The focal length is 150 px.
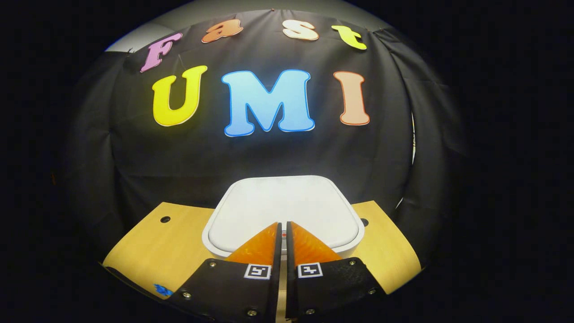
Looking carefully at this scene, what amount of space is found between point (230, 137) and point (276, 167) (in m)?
0.22

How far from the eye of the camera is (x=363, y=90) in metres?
0.51

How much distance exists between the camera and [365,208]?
1.808 ft

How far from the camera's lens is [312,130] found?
542 mm

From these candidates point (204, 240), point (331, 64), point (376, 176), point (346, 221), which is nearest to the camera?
point (204, 240)

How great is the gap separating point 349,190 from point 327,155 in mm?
250

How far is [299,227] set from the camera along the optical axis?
0.13 metres

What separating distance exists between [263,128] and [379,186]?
2.237 feet

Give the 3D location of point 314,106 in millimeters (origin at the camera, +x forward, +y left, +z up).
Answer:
(512, -116, 259)

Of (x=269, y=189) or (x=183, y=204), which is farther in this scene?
(x=183, y=204)

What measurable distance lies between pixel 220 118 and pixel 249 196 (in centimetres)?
39.7

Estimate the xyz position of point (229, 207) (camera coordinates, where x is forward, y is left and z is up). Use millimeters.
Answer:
(203, 86, -74)

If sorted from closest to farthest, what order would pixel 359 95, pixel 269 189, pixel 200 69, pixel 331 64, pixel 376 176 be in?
pixel 269 189 → pixel 200 69 → pixel 331 64 → pixel 359 95 → pixel 376 176

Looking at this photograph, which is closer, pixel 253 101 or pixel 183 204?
pixel 253 101

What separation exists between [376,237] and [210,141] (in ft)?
2.44

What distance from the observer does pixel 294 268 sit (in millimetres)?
68

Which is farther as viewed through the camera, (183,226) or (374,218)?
(374,218)

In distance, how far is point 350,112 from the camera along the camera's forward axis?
53.6 cm

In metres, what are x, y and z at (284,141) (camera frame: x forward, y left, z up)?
(0.538, 0.002, 0.102)

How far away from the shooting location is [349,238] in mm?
134

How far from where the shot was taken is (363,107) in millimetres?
534

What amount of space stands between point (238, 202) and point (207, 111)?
44.6 cm

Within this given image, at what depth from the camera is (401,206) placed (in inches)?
24.37
